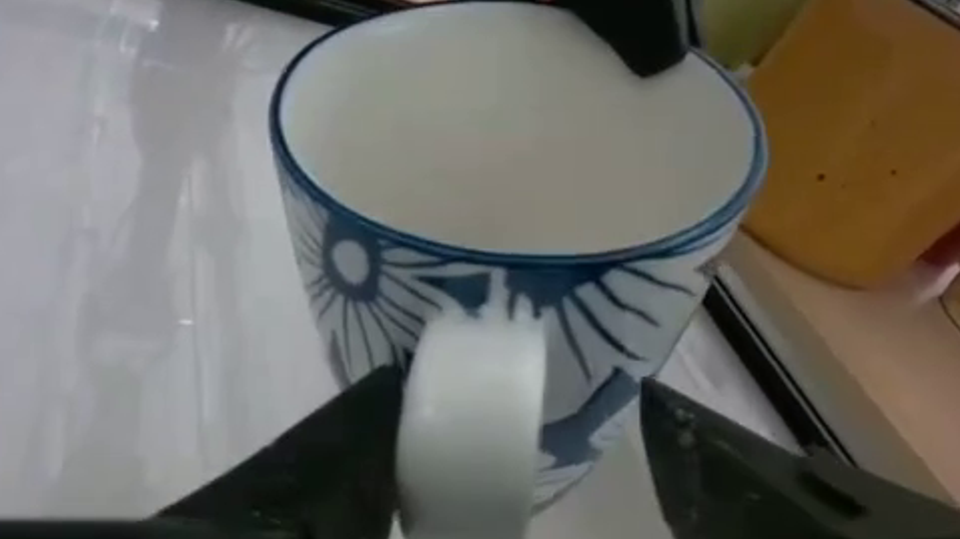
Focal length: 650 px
If a claw at its widest opening fit the white handle with no room to spare, could it pick up the blue-flowered mug?
No
Suppose the robot's fingers can barely span the white handle. Would they span the blue-flowered mug?
No
With +z pointing forward from the camera, does the white handle have the greater z coordinate compared with the blue-flowered mug?
No
First claim: the white handle is not nearer the camera than the blue-flowered mug. Second claim: the blue-flowered mug is not nearer the camera than the white handle. Which is mistaken, the second claim or the first claim?
The first claim
